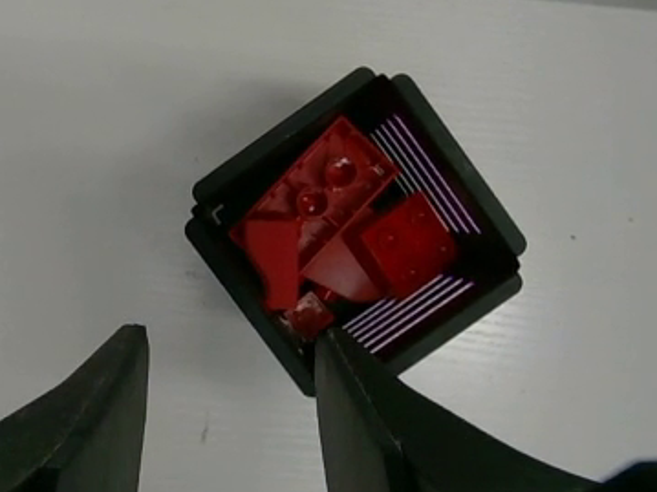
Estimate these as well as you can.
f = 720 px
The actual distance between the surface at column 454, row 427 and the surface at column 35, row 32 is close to 0.296 metres.
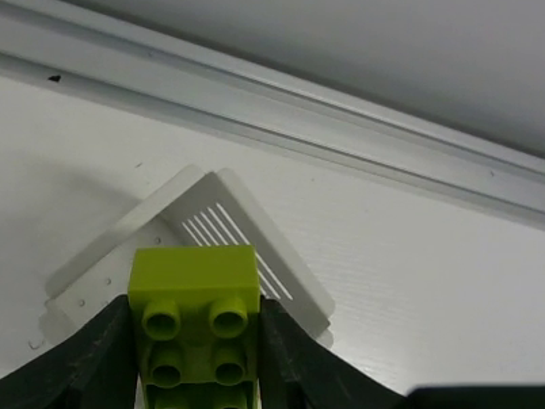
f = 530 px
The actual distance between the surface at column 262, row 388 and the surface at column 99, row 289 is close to 0.164 metres.
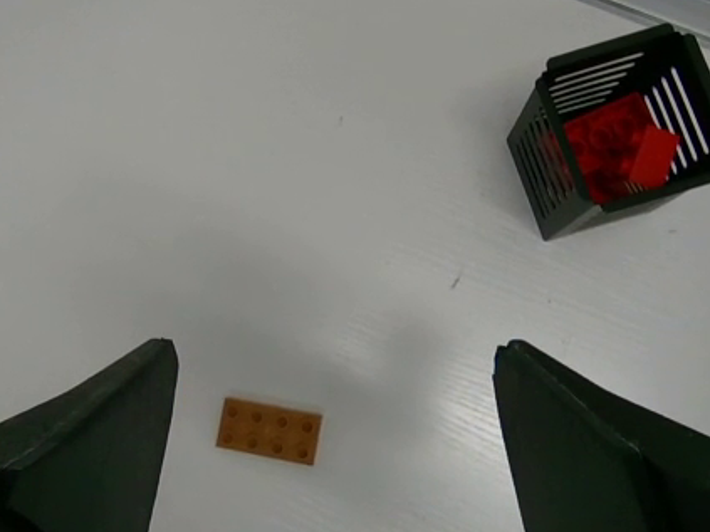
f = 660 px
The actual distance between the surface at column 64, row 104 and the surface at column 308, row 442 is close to 0.291 metres.
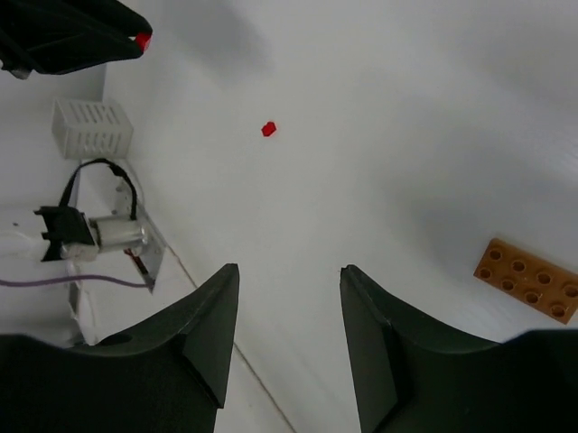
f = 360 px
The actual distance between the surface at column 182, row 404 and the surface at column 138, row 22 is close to 0.286 metres.
